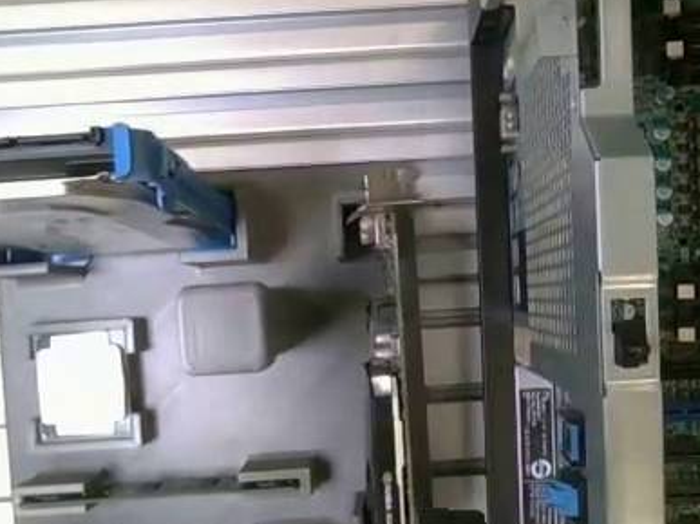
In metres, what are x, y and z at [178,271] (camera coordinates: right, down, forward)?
(-0.088, 0.006, 0.372)

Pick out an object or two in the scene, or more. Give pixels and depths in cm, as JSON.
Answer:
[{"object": "hard drive", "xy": [18, 206], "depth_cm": 24.5}]

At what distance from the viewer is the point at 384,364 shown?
0.977 ft

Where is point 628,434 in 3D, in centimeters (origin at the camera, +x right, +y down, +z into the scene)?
(7.9, 4.9, 19.5)

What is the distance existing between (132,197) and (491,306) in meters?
0.185

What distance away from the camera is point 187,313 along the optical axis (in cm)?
23.2

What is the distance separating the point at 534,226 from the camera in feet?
0.973

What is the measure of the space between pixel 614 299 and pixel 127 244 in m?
0.232

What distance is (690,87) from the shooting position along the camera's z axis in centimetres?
34.7

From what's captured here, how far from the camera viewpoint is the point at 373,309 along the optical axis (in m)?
0.305

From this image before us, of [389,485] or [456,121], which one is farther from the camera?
[456,121]

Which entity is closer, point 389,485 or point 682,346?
point 389,485

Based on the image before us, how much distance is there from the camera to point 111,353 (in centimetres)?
35.9

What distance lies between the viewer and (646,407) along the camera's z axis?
0.639ft

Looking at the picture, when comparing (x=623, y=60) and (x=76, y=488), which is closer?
(x=623, y=60)

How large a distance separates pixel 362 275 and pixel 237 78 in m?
0.124

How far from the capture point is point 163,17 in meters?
0.393

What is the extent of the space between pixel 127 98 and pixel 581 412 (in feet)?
0.948
